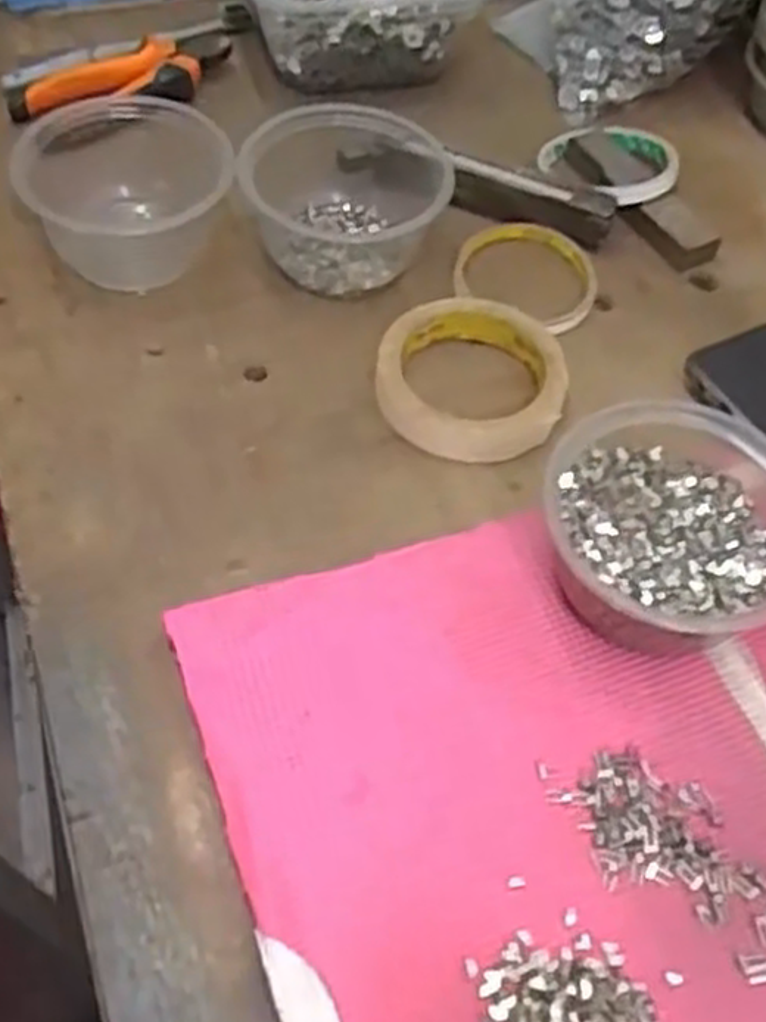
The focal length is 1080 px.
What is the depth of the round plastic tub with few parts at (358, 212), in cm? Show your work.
Edges: (237, 183), (454, 183)
True span ≈ 12.5 cm
Span in the image = 454 − 237 = 217 px
Distance = focal length × true span / span in the image = 1080 × 12.5 / 217 = 62.2 cm
